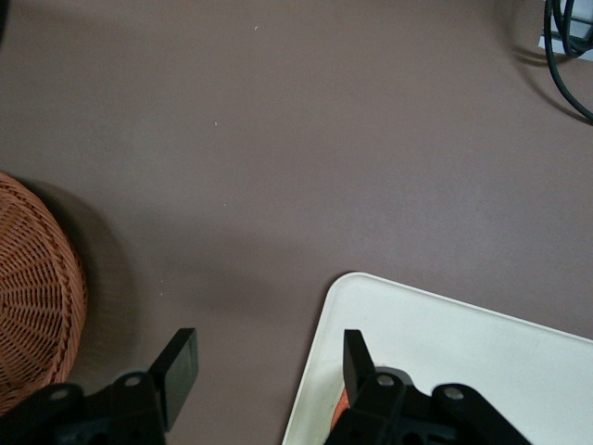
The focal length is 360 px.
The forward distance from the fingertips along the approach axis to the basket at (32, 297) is 21.7 cm.
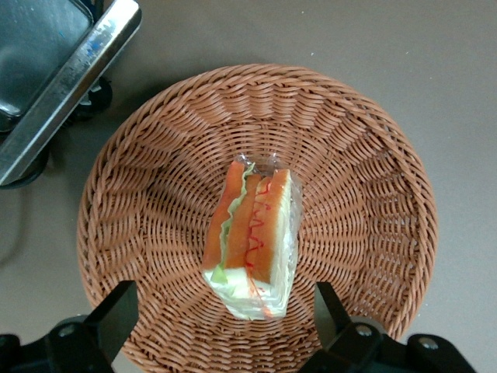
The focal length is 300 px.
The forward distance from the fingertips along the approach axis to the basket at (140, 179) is 10.8 cm.
